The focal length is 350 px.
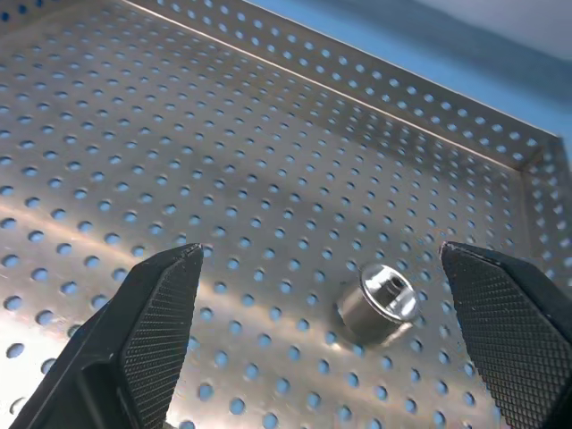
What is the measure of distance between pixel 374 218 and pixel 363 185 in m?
0.031

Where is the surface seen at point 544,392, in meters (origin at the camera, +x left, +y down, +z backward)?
(-0.048, 0.032, -0.063)

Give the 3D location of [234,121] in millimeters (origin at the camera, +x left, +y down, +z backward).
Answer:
(35, -72, -277)

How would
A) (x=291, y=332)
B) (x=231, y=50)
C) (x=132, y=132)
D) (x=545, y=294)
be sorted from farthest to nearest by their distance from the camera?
1. (x=231, y=50)
2. (x=132, y=132)
3. (x=291, y=332)
4. (x=545, y=294)

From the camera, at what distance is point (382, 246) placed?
23.7cm

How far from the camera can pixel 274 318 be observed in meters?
0.189

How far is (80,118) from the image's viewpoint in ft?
0.790

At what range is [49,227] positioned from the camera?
190mm

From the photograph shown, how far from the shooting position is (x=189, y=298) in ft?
0.304

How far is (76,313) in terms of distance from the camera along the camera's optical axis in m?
0.167

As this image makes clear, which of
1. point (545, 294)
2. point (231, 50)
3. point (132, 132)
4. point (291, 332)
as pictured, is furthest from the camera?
point (231, 50)

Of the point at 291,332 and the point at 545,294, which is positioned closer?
the point at 545,294

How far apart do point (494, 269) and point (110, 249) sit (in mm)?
179

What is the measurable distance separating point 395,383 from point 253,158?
0.168 metres

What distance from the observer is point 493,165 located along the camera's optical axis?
0.329 metres

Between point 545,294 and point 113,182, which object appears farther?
point 113,182

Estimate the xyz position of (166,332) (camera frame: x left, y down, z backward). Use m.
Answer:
(0.024, 0.025, -0.075)

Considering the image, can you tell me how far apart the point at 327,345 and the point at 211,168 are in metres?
0.135

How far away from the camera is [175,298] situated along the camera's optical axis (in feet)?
0.266

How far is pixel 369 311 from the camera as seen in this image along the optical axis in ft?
0.564

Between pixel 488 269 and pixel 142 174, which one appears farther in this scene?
pixel 142 174

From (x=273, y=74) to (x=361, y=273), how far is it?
221 mm
